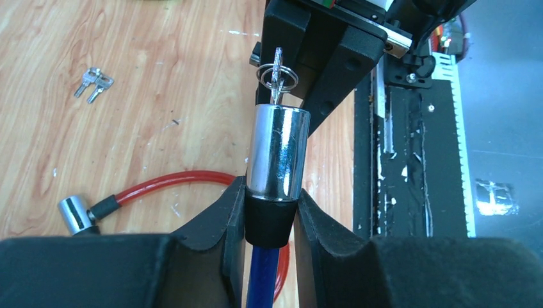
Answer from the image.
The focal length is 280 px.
Of pixel (413, 91) and pixel (255, 213), the one sitting further away is pixel (413, 91).
The real-world distance between pixel (413, 91) and pixel (255, 213) is approximately 37.1 centimetres.
The camera sees pixel (230, 236) at a depth of 8.2 centimetres.
Measured in 3D, the distance from pixel (230, 236) to pixel (203, 122) is 28.7 centimetres.
Between pixel (203, 122) and pixel (332, 37), the more distant from the lens is pixel (203, 122).
